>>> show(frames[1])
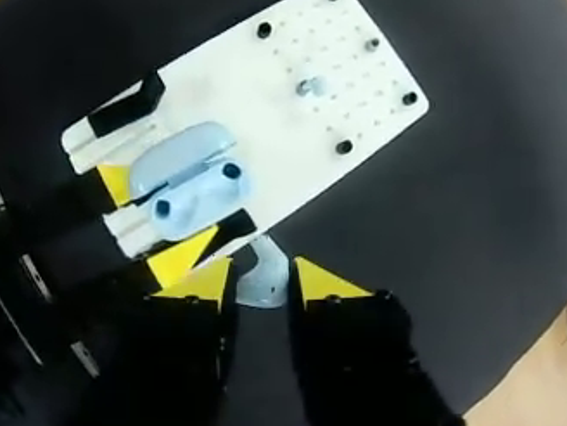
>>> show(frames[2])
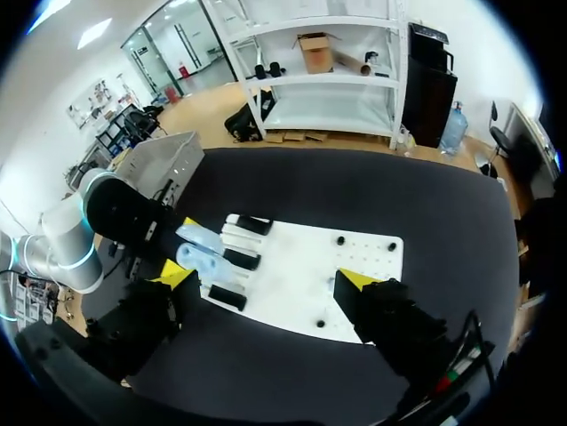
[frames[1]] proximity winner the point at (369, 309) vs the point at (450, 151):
point at (369, 309)
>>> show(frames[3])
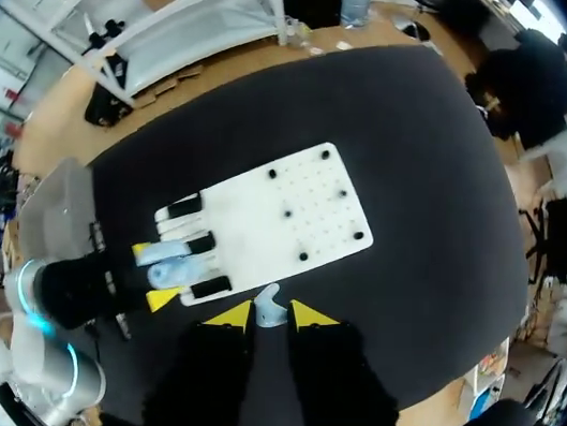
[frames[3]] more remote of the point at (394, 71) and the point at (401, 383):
point at (394, 71)
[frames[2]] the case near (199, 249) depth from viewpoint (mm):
149
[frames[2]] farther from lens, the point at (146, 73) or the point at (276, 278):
point at (146, 73)
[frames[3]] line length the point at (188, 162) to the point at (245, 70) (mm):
1170
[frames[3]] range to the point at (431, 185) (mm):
306
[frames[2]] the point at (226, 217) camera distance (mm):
340
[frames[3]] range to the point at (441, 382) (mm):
256
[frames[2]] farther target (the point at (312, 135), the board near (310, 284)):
point at (312, 135)
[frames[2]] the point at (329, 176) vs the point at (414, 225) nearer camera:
point at (414, 225)
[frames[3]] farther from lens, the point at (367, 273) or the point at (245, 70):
point at (245, 70)
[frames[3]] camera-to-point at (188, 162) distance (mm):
338
